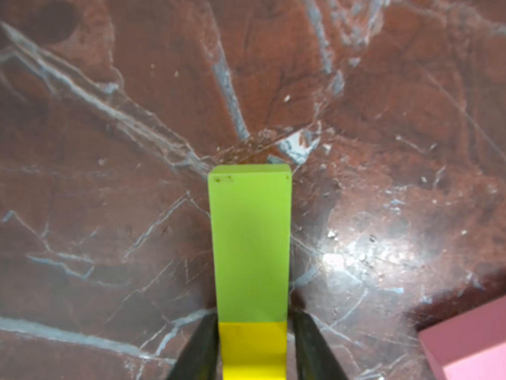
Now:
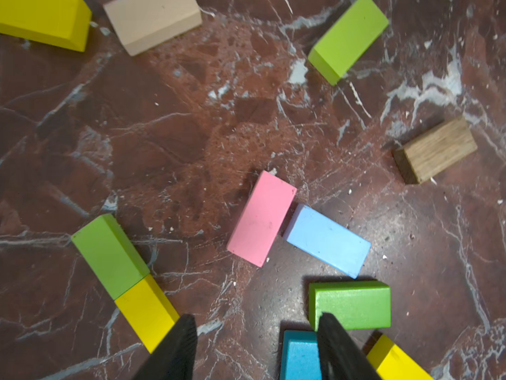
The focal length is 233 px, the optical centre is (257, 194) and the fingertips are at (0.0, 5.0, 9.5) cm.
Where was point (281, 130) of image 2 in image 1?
out of view
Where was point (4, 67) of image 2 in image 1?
out of view
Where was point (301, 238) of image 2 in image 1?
out of view
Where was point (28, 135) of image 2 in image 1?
out of view
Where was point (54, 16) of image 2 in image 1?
out of view
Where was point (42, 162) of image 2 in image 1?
out of view
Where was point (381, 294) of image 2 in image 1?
out of view
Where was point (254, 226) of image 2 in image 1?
out of view
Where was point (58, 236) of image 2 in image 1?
[171, 139]
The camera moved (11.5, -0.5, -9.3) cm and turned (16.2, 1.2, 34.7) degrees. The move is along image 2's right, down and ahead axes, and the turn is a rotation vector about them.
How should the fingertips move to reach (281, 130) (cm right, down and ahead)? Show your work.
Same point in image 1: out of view, so can't triangulate
Estimated depth ~ 18.7 cm
Right of the camera ~ 1.9 cm
Down from the camera ~ -4.8 cm
Offset = (right, down, depth) - fingertips = (1.9, -4.8, 18.7) - (0.0, 5.0, 9.5) = (1.9, -9.8, 9.2) cm
Between the fingers? no
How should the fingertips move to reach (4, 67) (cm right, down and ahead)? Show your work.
Same point in image 1: out of view, so can't triangulate
Estimated depth ~ 16.6 cm
Right of the camera ~ -18.1 cm
Down from the camera ~ -8.5 cm
Offset = (right, down, depth) - fingertips = (-18.1, -8.5, 16.6) - (0.0, 5.0, 9.5) = (-18.1, -13.5, 7.1) cm
Between the fingers? no
